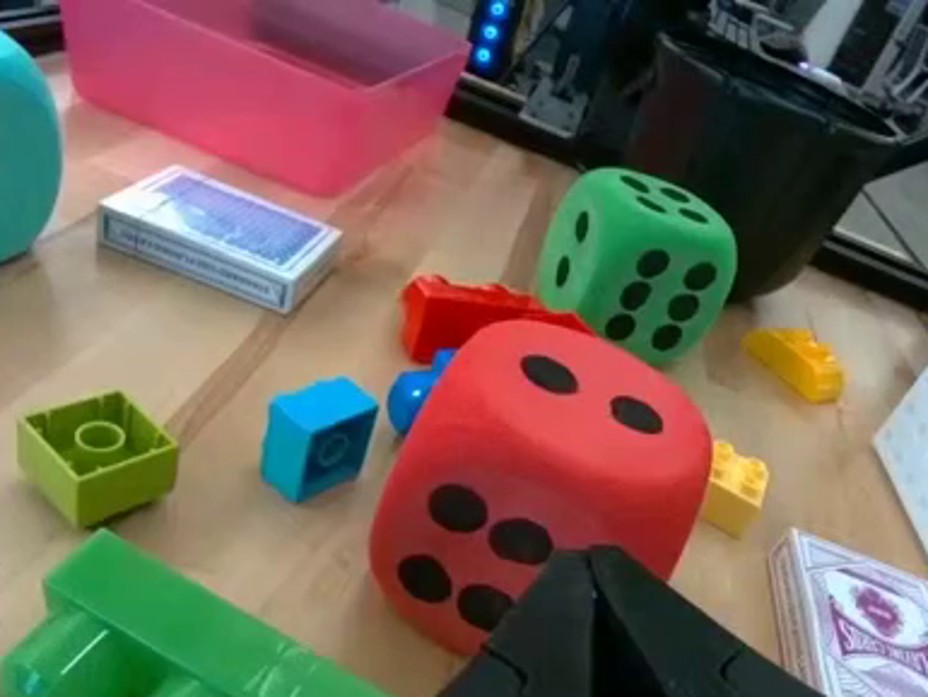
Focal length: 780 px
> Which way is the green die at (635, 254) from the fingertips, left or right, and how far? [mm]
It comes to 47 mm right.
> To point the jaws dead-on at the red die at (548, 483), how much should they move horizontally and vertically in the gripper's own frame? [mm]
The in-plane displacement from the gripper axis to the red die at (548, 483) amounts to 2 mm left and 21 mm down.
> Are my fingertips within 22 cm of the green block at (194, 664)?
yes
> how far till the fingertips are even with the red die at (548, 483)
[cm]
About 8 cm.
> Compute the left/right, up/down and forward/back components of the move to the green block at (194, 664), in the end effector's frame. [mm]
Go 81 mm left, 50 mm down and 48 mm forward.
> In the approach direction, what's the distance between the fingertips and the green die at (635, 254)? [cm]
Around 29 cm forward.
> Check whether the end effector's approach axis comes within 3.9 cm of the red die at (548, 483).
yes
